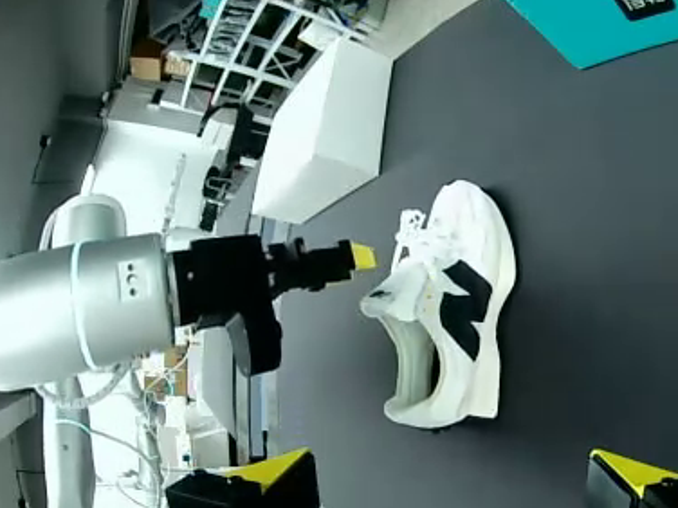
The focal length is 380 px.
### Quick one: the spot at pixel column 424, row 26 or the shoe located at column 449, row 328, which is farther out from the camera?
The spot at pixel column 424, row 26

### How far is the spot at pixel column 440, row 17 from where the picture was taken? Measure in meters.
2.164 m

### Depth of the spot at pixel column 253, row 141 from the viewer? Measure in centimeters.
382.9 cm

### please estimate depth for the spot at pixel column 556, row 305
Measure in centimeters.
33.3 cm

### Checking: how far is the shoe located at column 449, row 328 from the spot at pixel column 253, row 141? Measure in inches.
151.2 in

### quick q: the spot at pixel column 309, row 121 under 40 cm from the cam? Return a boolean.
False

